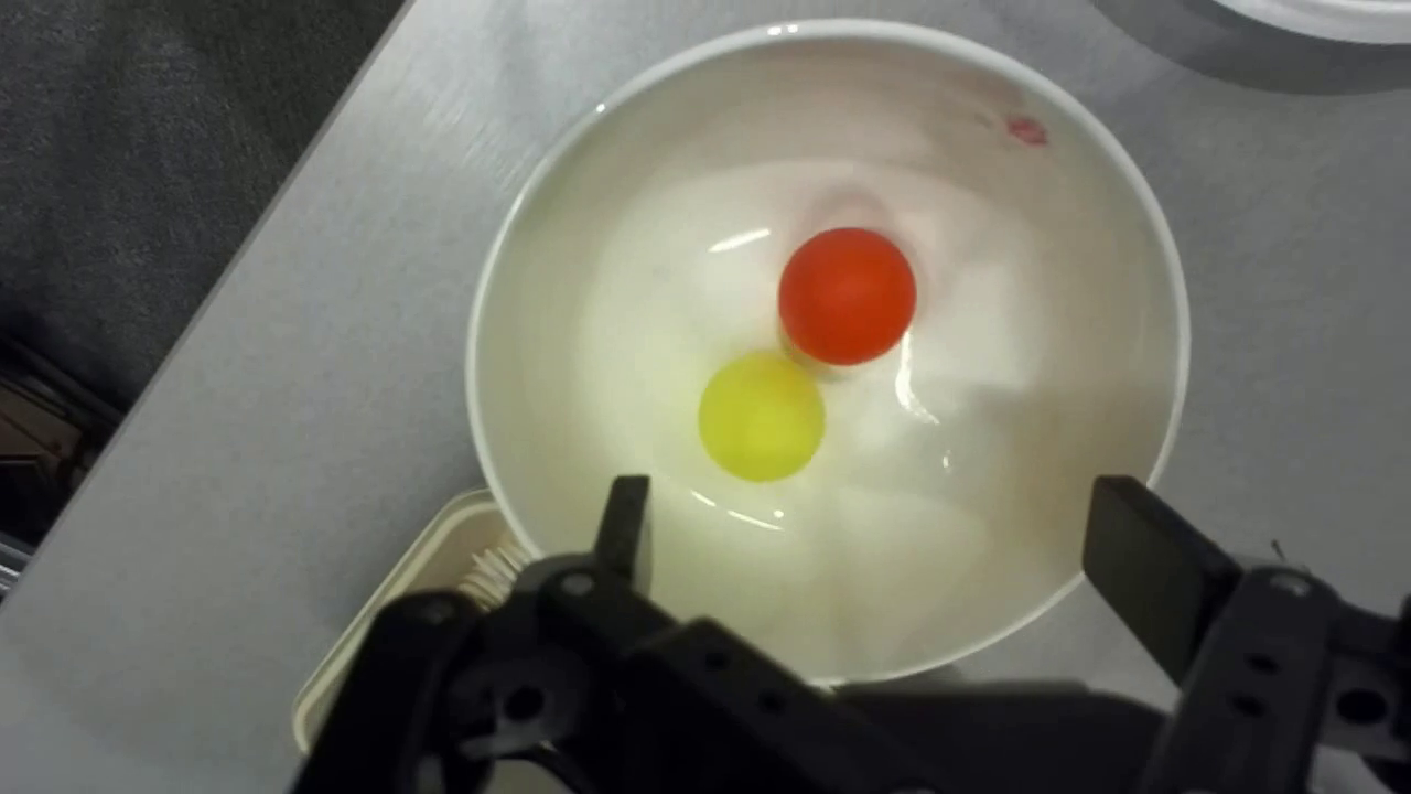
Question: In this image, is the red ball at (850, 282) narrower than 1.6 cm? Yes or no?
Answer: no

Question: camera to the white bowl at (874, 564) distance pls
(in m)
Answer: about 0.254 m

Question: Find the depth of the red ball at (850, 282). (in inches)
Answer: about 8.8 in

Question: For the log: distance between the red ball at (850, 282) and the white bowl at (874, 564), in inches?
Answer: about 3.6 in

